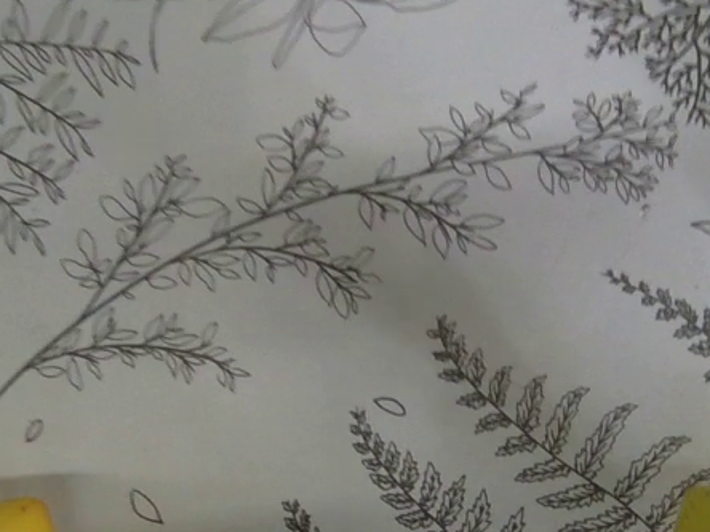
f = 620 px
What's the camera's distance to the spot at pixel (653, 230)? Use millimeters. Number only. 100
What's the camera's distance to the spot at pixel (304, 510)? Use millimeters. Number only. 98
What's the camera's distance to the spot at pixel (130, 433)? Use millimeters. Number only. 100
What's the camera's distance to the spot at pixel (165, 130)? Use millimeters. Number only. 103
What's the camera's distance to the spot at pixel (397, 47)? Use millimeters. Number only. 104
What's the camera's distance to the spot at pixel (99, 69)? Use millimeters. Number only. 104
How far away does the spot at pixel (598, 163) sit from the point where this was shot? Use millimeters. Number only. 102
